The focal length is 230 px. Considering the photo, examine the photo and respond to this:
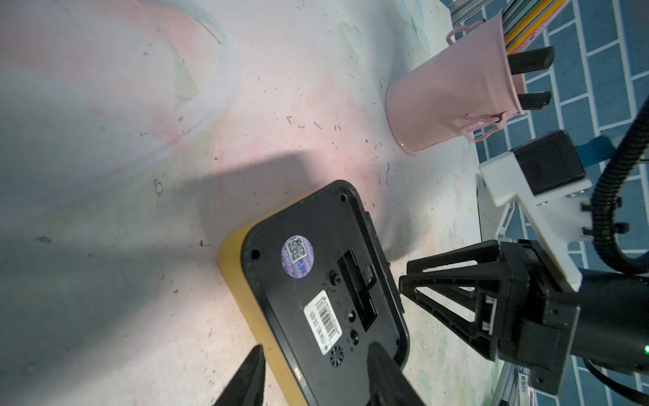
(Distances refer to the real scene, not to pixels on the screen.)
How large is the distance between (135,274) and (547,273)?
9.70 inches

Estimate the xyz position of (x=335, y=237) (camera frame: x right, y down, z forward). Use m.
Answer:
(0.012, 0.014, 0.152)

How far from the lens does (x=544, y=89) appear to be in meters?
0.466

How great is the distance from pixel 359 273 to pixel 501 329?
99 millimetres

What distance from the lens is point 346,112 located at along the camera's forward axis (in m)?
0.228

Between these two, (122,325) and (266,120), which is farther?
(266,120)

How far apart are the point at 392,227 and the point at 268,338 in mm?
182

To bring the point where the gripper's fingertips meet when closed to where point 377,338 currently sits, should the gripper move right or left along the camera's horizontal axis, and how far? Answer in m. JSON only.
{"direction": "right", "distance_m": 0.044}

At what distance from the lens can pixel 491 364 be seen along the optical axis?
0.417 m

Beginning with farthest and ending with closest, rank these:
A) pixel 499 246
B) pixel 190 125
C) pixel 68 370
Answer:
pixel 499 246 → pixel 190 125 → pixel 68 370

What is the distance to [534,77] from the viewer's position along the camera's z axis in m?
0.474

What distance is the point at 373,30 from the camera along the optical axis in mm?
277

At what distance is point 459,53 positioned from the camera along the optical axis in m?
0.218

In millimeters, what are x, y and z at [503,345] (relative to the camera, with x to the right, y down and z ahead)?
(123, 81, 150)

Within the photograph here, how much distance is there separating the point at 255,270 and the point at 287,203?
0.220ft

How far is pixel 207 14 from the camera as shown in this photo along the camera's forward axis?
14.8 cm

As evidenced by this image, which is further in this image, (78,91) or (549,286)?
(549,286)

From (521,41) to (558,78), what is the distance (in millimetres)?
392

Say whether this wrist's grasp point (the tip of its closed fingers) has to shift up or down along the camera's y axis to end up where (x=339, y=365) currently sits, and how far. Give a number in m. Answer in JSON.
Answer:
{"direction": "down", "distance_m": 0.037}

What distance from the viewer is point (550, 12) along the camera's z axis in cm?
19.2

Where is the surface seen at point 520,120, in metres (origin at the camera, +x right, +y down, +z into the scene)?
(0.441, -0.192, 0.493)

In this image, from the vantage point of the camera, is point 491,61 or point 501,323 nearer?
point 501,323

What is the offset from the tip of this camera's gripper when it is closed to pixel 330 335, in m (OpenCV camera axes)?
(0.007, 0.018, 0.044)

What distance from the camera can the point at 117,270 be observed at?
0.107 m

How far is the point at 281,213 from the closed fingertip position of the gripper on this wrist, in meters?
0.062

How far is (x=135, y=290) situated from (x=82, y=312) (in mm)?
19

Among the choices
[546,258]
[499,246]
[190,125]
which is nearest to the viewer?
[190,125]
